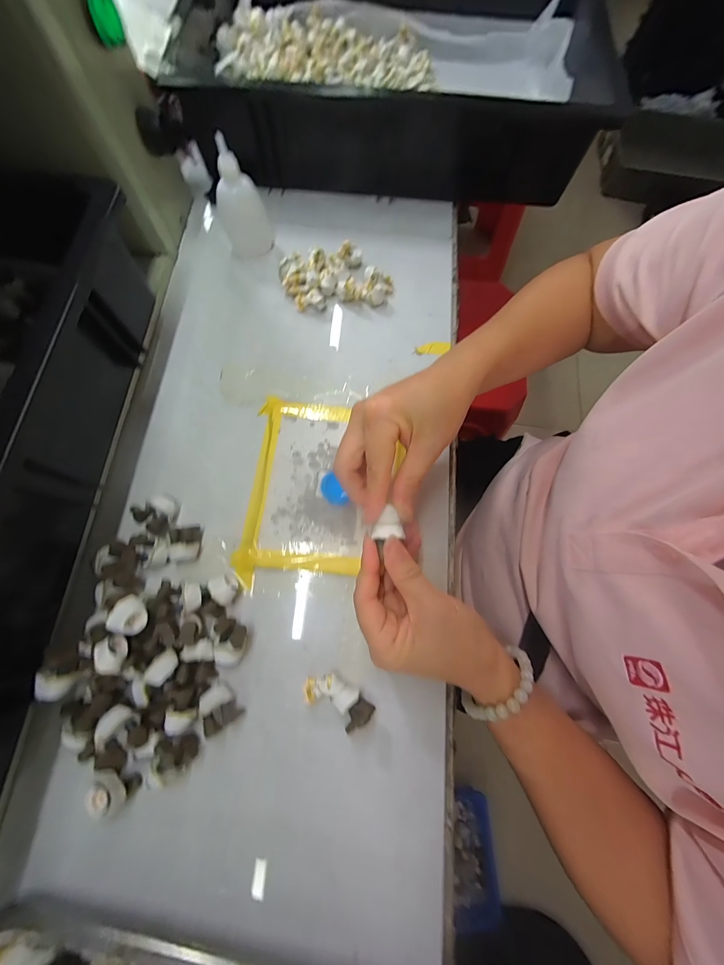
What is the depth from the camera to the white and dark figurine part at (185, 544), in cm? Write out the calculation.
Opposite edges: (185, 525), (185, 561)
True size across the view ≈ 2.8 cm
Size in pixels = 561 - 525 = 36 px
Focal length ≈ 330 px
Distance = focal length * true size / size in pixels = 330 * 2.8 / 36 = 25.7 cm
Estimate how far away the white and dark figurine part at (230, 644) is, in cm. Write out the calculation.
Opposite edges: (230, 617), (230, 667)
True size across the view ≈ 3.6 cm
Size in pixels = 667 - 617 = 50 px
Distance = focal length * true size / size in pixels = 330 * 3.6 / 50 = 23.8 cm
